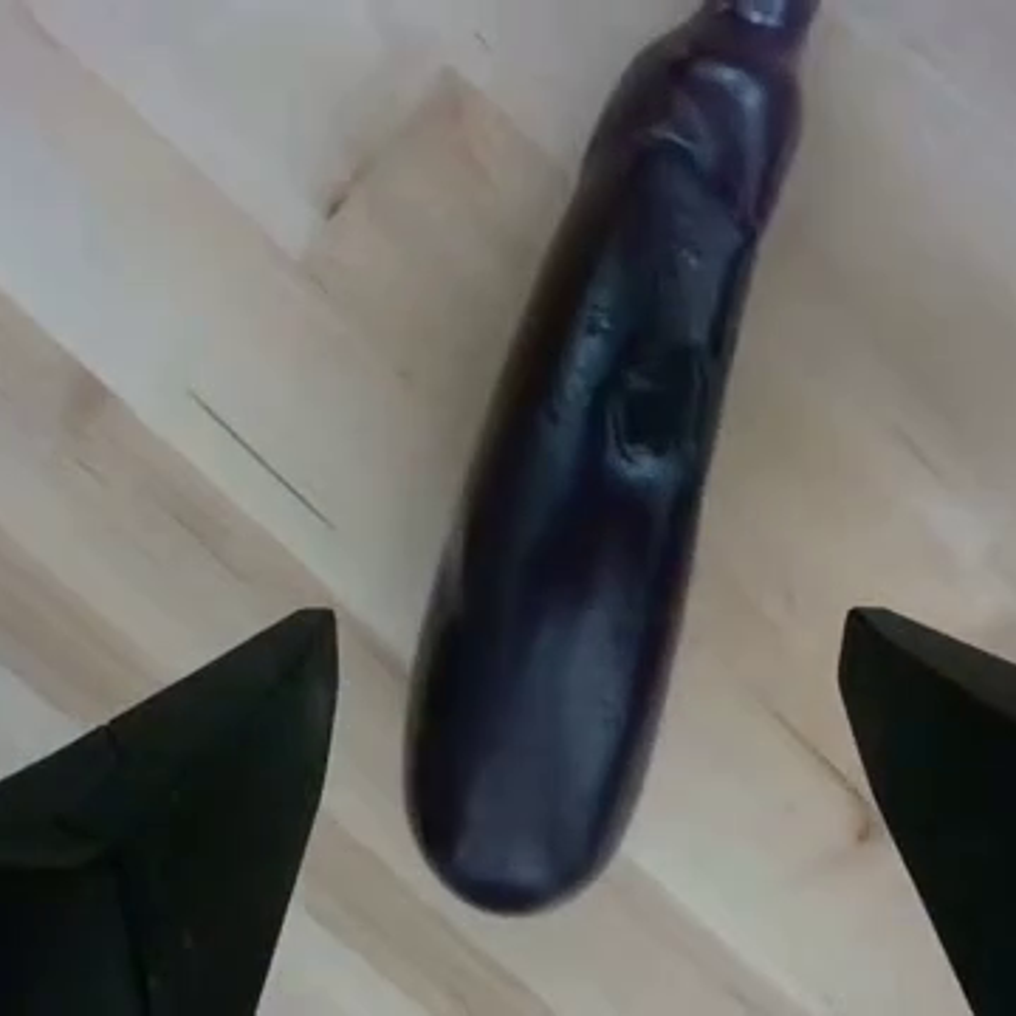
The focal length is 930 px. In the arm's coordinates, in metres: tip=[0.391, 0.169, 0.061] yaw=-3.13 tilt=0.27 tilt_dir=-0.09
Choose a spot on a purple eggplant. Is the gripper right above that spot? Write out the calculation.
Purple eggplant: at (599, 509)
Going straight down, the gripper lands at: (650, 573)
Offset right in the image ≈ -0.007 m
Offset up in the image ≈ 0.009 m
Image right, in the arm's axes = (cos(yaw), sin(yaw)) = (cos(-3.13), sin(-3.13)) = (-1.000, -0.012)
Image up, in the arm's axes = (-sin(yaw), cos(yaw)) = (0.012, -1.000)
Move = offset right × image right + offset up × image up = -0.007 × (-1.000, -0.012) + 0.009 × (0.012, -1.000) = (0.007, -0.009) m
Target = tip + move = (0.391, 0.169) + (0.007, -0.009) = (0.398, 0.160) m
Distance to move = √(0.007² + (-0.009)²) = 0.011 m
Lined up (within 0.02 m)? 0.011 < 0.02, so yes
